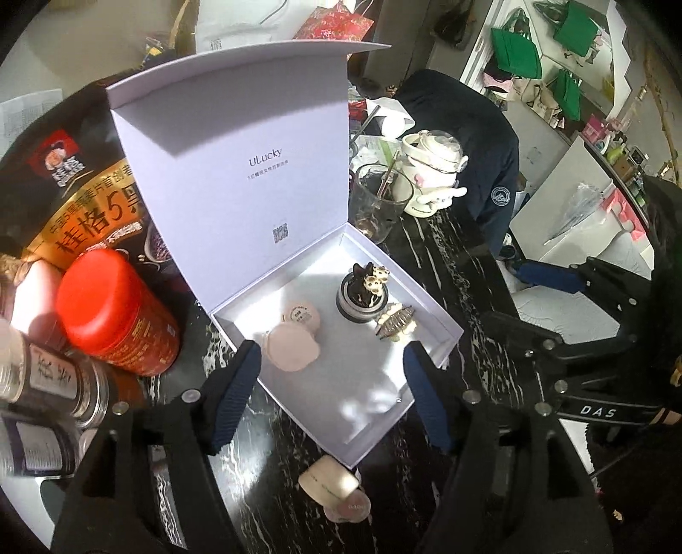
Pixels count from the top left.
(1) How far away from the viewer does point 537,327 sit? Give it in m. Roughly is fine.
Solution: 0.11m.
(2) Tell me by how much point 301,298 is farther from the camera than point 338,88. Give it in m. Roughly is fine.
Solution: 0.13m.
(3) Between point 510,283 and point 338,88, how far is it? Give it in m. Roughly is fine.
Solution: 1.62m.
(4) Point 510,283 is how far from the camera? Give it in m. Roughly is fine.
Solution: 1.37m.
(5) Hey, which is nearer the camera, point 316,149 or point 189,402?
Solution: Point 189,402.
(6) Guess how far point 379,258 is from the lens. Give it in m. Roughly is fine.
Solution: 0.34m.
